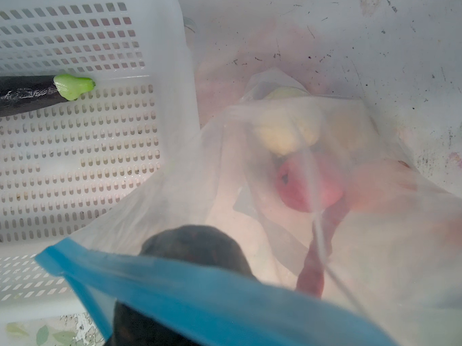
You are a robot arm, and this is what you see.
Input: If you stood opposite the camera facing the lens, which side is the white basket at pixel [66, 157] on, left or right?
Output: Right
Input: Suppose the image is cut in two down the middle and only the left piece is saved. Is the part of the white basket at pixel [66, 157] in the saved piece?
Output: Yes
